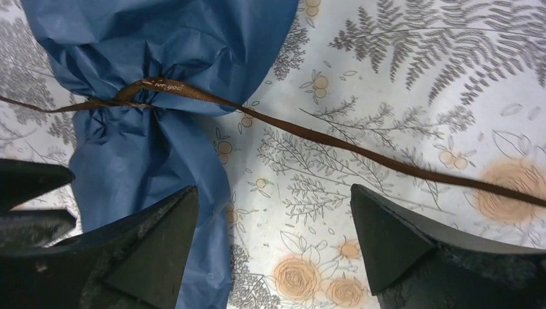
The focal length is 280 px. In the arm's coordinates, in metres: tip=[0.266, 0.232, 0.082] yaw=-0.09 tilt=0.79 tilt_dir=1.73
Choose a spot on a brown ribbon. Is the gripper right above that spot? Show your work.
Brown ribbon: at (156, 84)
Going straight down, the gripper lands at: (298, 169)
Gap right in the picture ≈ -0.082 m
Gap up in the picture ≈ 0.062 m
Picture right, in the arm's axes = (cos(yaw), sin(yaw)) = (cos(-0.09), sin(-0.09)) = (0.996, -0.090)
Picture up, in the arm's axes = (-sin(yaw), cos(yaw)) = (0.090, 0.996)
Move = gap right × picture right + gap up × picture up = -0.082 × (0.996, -0.090) + 0.062 × (0.090, 0.996) = (-0.076, 0.069) m
Goal = tip + move = (0.266, 0.232) + (-0.076, 0.069) = (0.190, 0.301) m
Length of the move = √((-0.076)² + 0.069²) = 0.103 m
Lined up (within 0.02 m)? 0.103 ≥ 0.02, so no
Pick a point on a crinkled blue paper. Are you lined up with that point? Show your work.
Crinkled blue paper: at (205, 43)
Going straight down, the gripper lands at: (298, 169)
Gap right in the picture ≈ -0.050 m
Gap up in the picture ≈ 0.087 m
Picture right, in the arm's axes = (cos(yaw), sin(yaw)) = (cos(-0.09), sin(-0.09)) = (0.996, -0.090)
Picture up, in the arm's axes = (-sin(yaw), cos(yaw)) = (0.090, 0.996)
Move = gap right × picture right + gap up × picture up = -0.050 × (0.996, -0.090) + 0.087 × (0.090, 0.996) = (-0.042, 0.091) m
Goal = tip + move = (0.266, 0.232) + (-0.042, 0.091) = (0.224, 0.323) m
Length of the move = √((-0.042)² + 0.091²) = 0.100 m
Lined up (within 0.02 m)? 0.100 ≥ 0.02, so no
